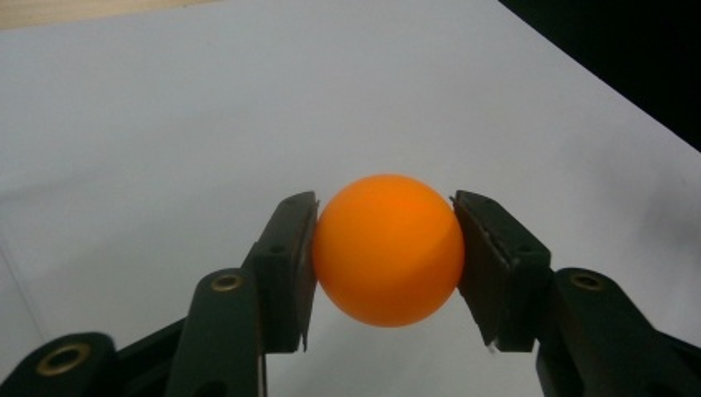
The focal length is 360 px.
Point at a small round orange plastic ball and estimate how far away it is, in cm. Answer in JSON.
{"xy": [387, 247], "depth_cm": 6.9}
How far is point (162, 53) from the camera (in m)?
0.253
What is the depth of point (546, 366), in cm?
6.8
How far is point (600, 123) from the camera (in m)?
0.386
